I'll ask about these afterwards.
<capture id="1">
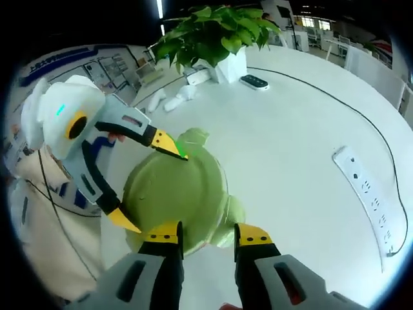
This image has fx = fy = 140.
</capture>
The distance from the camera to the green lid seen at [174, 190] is 6 inches.
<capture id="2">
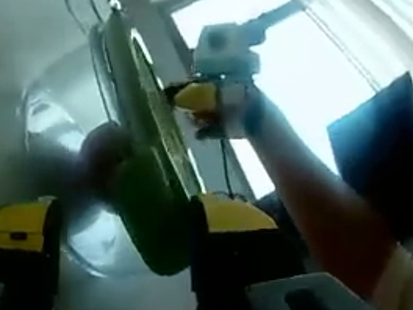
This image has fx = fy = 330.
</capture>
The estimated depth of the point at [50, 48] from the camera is 10 inches.
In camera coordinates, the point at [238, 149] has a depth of 64 inches.
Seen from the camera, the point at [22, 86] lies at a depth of 7 inches.
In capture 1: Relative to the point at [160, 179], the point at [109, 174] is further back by 7 inches.
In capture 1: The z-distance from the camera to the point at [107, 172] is 15 inches.
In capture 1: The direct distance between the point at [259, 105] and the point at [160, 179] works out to 11 inches.
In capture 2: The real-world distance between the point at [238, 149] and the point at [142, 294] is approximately 56 inches.
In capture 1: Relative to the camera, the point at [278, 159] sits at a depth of 9 inches.
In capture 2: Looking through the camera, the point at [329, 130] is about 37 inches away.
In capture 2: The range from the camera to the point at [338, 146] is 38 inches.
